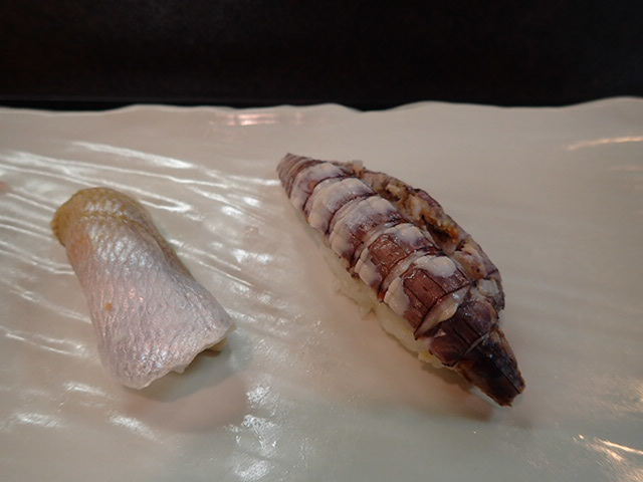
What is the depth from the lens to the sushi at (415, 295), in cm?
13.9
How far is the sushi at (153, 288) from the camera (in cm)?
13.0
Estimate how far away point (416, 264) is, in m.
0.13
